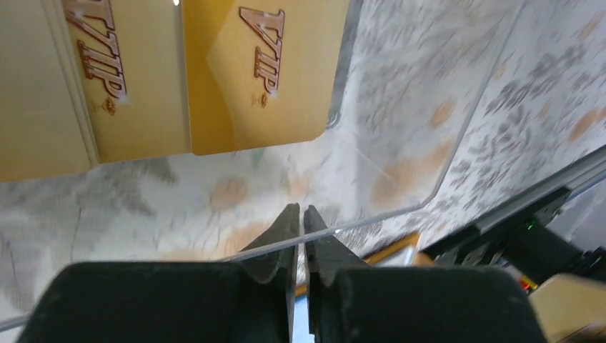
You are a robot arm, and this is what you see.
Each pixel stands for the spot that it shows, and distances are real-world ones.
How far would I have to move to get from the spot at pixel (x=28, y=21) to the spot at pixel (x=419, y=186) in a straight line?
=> About 22.1 centimetres.
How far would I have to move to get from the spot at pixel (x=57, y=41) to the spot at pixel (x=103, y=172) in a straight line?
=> About 4.8 centimetres.
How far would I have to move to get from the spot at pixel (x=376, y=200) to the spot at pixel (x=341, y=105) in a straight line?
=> About 8.5 centimetres.
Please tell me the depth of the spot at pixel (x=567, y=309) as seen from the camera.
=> About 11.2 centimetres.
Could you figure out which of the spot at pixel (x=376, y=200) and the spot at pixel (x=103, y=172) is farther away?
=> The spot at pixel (x=376, y=200).
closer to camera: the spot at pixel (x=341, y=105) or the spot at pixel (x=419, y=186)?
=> The spot at pixel (x=341, y=105).
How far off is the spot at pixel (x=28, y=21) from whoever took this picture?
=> About 7.6 centimetres.
